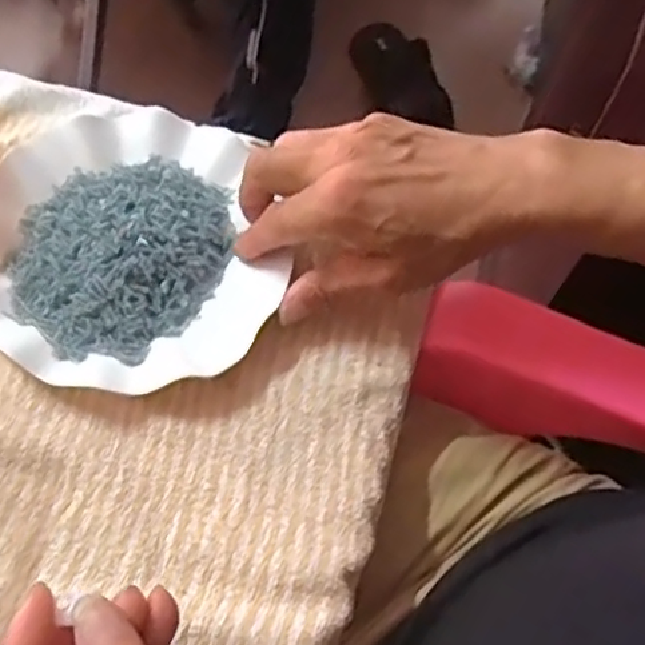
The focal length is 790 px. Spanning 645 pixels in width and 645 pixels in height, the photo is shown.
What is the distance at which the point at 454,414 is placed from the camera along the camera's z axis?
0.493 metres

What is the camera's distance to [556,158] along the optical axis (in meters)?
0.406

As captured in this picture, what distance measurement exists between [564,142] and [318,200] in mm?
124

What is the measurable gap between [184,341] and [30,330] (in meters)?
0.084

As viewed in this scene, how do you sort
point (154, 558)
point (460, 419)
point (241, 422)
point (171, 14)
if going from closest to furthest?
point (154, 558) < point (241, 422) < point (460, 419) < point (171, 14)

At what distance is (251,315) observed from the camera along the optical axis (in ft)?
1.400

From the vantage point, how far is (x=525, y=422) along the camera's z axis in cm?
48.8

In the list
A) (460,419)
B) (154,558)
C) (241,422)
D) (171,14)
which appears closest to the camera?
(154,558)

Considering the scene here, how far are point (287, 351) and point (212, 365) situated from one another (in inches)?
1.94

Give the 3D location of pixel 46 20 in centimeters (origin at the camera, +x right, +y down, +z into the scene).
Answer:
(-46.9, -50.6, 131.4)

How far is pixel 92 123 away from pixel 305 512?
0.265 m

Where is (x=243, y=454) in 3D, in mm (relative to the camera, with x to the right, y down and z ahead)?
(-42, 69, 404)

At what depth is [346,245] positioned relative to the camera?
0.401 m

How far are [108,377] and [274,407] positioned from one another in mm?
89

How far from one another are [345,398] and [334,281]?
6.2 cm

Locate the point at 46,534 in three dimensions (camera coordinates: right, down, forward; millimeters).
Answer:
(-138, 107, 372)

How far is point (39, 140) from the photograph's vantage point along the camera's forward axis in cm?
46.3

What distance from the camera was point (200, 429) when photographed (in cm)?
40.7

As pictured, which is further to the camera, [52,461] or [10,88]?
[10,88]

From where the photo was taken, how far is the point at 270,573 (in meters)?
0.372

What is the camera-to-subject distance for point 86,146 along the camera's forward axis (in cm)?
47.1

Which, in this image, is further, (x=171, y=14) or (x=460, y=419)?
(x=171, y=14)

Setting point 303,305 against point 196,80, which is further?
point 196,80
